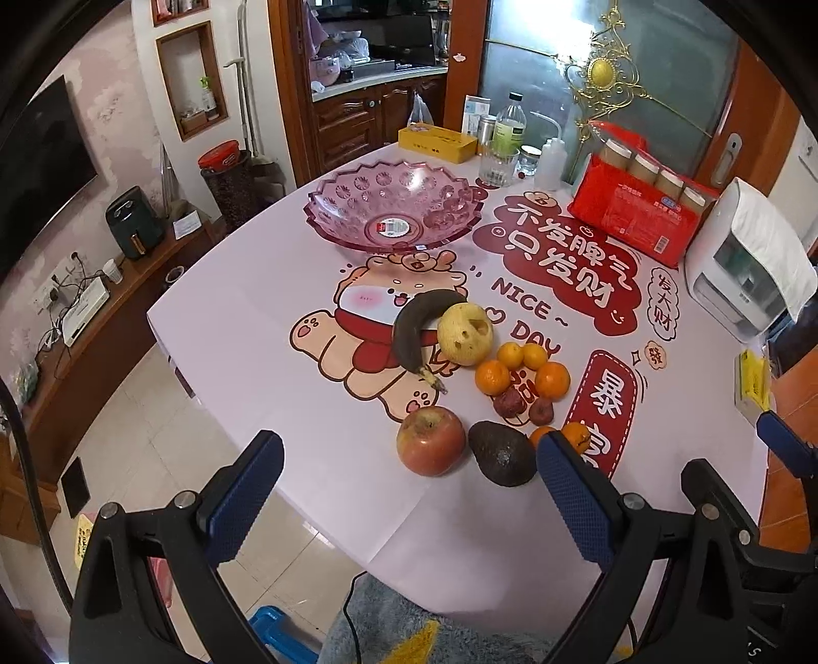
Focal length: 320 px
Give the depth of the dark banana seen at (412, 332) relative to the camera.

Around 0.369 metres.

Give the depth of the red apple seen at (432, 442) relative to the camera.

Around 0.274 metres.

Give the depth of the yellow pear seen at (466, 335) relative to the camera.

Around 0.332 metres.

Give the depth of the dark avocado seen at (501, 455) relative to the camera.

Around 0.275 metres.

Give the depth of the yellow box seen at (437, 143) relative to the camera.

Around 0.640 metres.

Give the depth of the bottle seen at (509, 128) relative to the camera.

Around 0.569 metres.

